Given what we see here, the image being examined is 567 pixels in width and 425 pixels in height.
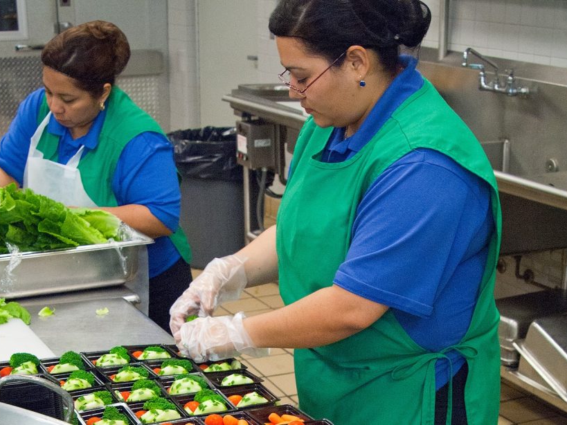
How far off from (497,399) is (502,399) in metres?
1.94

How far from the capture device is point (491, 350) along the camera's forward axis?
1673mm

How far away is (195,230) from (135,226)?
2.70m

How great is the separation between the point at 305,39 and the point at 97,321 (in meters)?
0.99

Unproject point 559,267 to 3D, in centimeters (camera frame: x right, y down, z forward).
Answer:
(134, 27, 388)

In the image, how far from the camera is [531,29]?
12.8 feet

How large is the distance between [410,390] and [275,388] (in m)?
2.00

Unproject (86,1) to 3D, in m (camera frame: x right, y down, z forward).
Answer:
(-1.71, -1.84, 6.86)

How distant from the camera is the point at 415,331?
60.8 inches

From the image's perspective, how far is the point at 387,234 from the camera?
1397 millimetres

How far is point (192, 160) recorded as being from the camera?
4.95 metres

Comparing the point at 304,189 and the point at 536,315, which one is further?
the point at 536,315

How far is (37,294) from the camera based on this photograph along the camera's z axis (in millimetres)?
2168

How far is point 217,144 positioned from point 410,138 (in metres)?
3.55

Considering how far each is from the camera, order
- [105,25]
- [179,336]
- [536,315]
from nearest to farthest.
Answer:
[179,336]
[105,25]
[536,315]

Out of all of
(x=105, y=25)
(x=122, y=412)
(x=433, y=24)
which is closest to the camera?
(x=122, y=412)

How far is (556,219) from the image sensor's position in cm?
346

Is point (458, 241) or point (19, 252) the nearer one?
point (458, 241)

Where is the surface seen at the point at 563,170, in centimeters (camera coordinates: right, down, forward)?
(129, -19, 369)

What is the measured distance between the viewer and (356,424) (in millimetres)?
1667

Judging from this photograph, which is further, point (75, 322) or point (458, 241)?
point (75, 322)

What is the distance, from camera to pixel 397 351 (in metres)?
1.57

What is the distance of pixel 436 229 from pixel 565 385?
1.91 m
